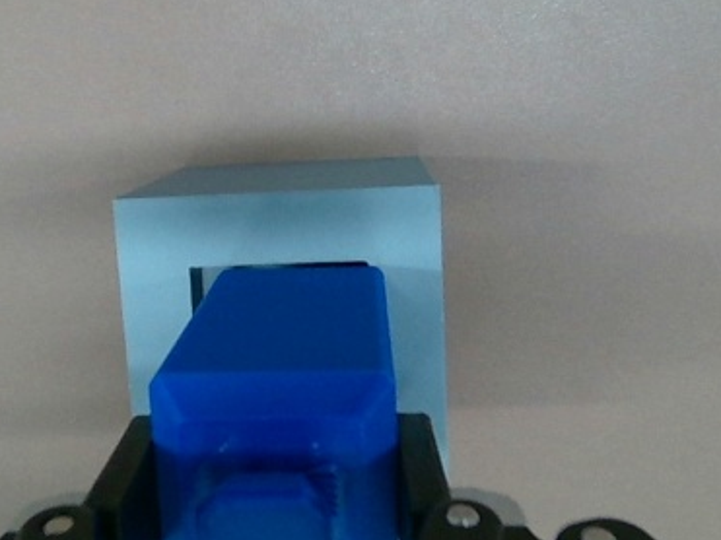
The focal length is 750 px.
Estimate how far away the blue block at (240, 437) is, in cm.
14.0
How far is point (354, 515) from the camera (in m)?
0.139
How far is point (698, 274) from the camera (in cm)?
28.1
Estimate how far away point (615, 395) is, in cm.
28.9
